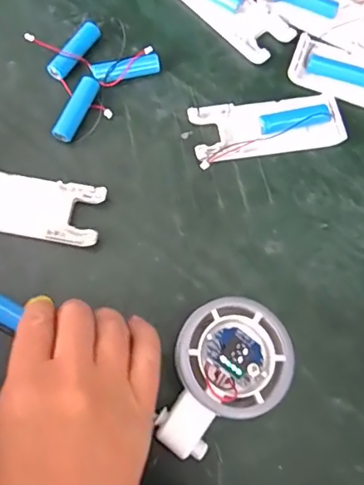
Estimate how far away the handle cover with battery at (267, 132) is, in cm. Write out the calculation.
Edges: (195, 147), (343, 122)
Physical size ≈ 10.7 cm
Size in the image = √((343 - 195)² + (147 - 122)²) = 150 px
Focal length ≈ 510 px
Depth = focal length × physical size / size in the image = 510 × 10.7 / 150 = 36.4 cm
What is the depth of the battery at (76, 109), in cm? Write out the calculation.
Edges: (94, 78), (59, 140)
Physical size ≈ 5.1 cm
Size in the image = √((94 - 59)² + (140 - 78)²) = 71 px
Depth = focal length × physical size / size in the image = 510 × 5.1 / 71 = 36.6 cm
